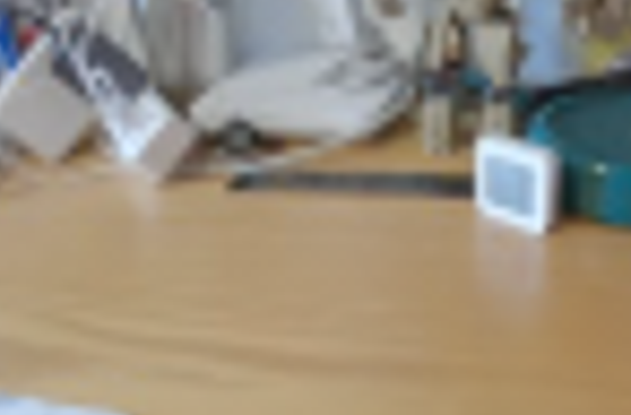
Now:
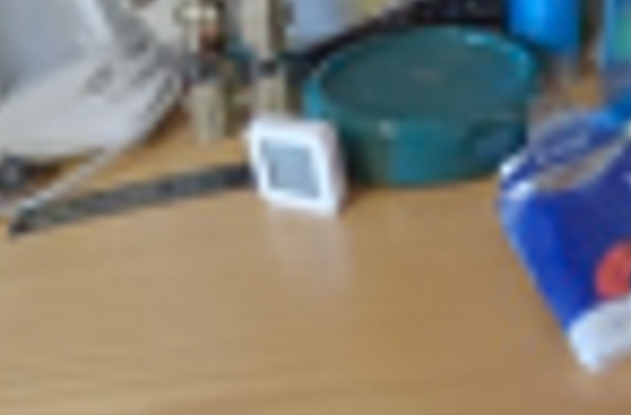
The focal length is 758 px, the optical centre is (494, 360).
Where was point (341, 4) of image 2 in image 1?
[571, 55]
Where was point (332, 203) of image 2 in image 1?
[542, 223]
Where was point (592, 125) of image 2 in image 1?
out of view
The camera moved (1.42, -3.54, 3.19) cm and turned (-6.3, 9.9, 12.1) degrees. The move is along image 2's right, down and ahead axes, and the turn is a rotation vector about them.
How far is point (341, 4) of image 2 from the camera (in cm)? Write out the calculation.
In image 1: (571, 55)
Lens distortion: too large to triangulate
Depth by eye: about 42.0 cm
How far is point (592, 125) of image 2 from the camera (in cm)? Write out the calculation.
In image 1: out of view, so can't triangulate
Depth by eye: about 33.8 cm
